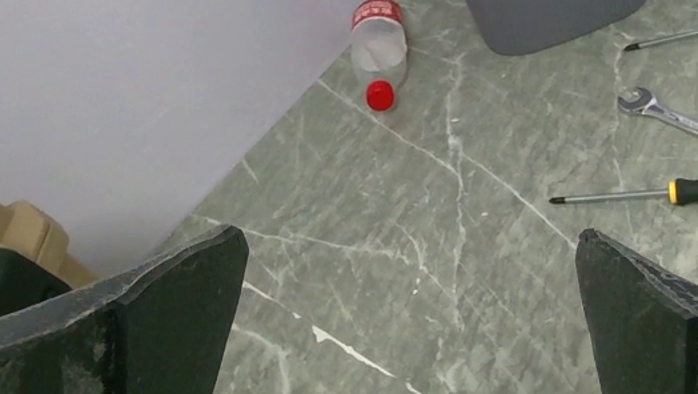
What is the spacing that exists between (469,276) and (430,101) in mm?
246

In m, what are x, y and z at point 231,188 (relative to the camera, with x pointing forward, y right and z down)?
(0.723, -0.139, -0.011)

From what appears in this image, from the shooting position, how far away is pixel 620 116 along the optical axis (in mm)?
505

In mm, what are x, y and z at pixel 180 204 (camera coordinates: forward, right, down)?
(727, -198, 8)

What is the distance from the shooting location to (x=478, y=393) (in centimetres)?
41.1

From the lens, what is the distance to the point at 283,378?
19.89 inches

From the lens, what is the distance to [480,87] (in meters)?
0.625

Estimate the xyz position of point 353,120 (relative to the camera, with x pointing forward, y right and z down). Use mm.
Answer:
(696, 8, -92)

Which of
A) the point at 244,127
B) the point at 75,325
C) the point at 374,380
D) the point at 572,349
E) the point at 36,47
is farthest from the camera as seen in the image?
the point at 244,127

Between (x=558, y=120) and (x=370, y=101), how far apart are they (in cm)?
21.5

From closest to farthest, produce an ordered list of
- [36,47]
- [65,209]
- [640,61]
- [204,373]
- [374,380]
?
1. [204,373]
2. [374,380]
3. [640,61]
4. [36,47]
5. [65,209]

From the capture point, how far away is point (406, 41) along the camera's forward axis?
751 mm

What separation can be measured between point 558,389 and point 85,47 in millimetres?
549

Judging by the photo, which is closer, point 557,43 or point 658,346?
point 658,346

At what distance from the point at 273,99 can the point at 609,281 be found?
0.687 meters

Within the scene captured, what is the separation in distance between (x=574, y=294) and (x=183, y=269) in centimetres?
36.7

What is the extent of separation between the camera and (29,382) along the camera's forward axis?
0.078m

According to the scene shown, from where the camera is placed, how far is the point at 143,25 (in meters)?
0.645

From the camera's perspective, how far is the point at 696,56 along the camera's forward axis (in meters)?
0.504

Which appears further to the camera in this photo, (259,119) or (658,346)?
(259,119)

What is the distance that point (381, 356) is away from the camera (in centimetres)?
47.1

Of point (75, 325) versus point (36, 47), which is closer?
point (75, 325)

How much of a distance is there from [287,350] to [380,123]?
27.8 cm
